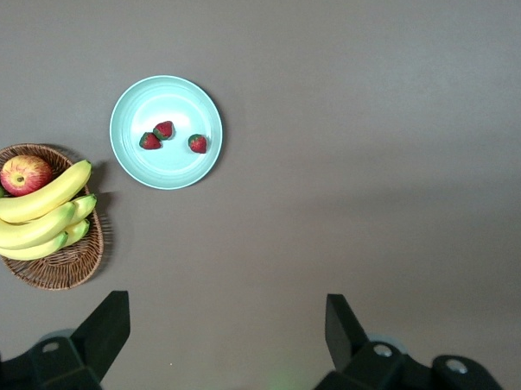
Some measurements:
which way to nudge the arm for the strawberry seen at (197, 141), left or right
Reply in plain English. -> From what I can see, left.
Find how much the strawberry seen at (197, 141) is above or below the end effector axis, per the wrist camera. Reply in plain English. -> Jog 10 cm up.
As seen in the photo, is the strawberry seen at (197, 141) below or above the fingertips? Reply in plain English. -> In the photo, the strawberry seen at (197, 141) is above the fingertips.
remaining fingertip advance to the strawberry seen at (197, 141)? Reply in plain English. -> Around 43 cm to go.
